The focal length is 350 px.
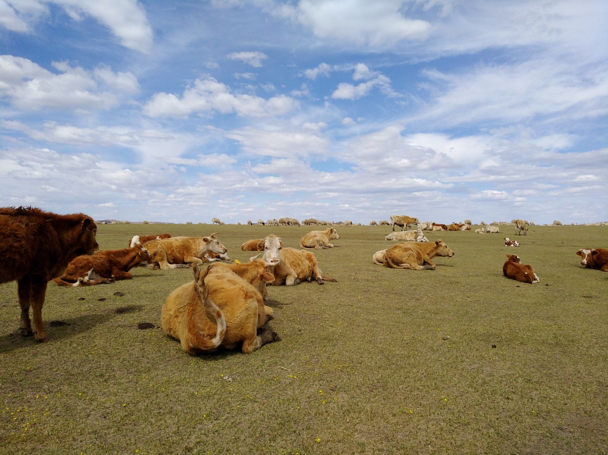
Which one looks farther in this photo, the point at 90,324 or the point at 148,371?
the point at 90,324

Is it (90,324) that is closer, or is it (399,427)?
(399,427)

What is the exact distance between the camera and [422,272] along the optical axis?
13062mm

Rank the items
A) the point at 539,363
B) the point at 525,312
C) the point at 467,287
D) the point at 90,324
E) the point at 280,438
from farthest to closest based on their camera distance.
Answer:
the point at 467,287 > the point at 525,312 > the point at 90,324 > the point at 539,363 > the point at 280,438

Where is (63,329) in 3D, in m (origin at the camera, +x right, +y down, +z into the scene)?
(-4.13, 1.75, 5.96)

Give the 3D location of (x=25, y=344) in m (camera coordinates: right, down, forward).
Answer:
(-4.24, 1.77, 5.27)

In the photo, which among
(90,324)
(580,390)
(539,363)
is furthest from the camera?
(90,324)

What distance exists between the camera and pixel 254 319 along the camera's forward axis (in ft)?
17.0

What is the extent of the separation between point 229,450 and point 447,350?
3673 mm

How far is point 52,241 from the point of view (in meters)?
5.80

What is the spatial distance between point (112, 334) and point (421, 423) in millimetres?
4911

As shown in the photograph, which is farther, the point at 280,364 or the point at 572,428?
the point at 280,364

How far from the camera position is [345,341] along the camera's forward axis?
18.6ft

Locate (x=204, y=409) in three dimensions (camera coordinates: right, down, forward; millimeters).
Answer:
(-1032, 1893, 3611)

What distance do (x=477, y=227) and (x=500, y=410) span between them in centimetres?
6498

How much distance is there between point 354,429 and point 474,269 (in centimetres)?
1217

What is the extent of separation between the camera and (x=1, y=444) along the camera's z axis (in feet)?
9.89

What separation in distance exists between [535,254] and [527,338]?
1623 centimetres

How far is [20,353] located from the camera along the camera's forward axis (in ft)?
16.1

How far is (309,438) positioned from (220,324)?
198cm

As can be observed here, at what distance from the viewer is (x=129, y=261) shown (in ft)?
37.4

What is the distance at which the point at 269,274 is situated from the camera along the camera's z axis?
22.0 ft

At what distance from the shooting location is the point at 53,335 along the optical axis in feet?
18.5
